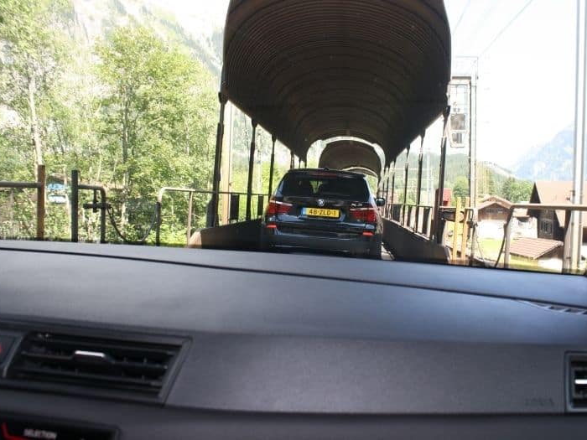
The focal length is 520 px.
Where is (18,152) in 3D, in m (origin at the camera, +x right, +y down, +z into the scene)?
(-4.84, -1.18, 9.38)

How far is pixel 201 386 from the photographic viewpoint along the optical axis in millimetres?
1405

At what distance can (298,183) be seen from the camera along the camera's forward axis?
24.9 ft

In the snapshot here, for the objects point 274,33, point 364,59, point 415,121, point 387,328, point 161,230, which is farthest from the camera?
point 415,121

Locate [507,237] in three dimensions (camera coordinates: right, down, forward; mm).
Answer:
(1884, 155, 4546)

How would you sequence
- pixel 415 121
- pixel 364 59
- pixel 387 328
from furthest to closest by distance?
1. pixel 415 121
2. pixel 364 59
3. pixel 387 328

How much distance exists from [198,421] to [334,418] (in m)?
0.34

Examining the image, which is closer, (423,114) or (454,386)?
(454,386)

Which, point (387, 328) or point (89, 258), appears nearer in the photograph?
point (387, 328)

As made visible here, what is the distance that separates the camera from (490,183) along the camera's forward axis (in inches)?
233

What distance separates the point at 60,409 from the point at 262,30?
9.08 m

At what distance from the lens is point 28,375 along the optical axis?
152 centimetres

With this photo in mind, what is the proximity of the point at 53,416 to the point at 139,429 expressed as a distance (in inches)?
9.9

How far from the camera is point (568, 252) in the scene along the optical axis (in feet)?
11.9

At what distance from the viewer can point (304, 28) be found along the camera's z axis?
986cm

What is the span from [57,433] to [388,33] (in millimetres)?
9536

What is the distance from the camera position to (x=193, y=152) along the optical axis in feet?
43.5

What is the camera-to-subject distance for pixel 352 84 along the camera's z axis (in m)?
14.1

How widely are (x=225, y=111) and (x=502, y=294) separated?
9.54 meters

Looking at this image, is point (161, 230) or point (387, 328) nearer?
point (387, 328)

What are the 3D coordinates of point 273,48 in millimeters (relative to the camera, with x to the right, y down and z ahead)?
(-396, -3478, 10603)

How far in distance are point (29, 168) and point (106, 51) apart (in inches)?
232

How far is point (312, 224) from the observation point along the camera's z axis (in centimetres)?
718
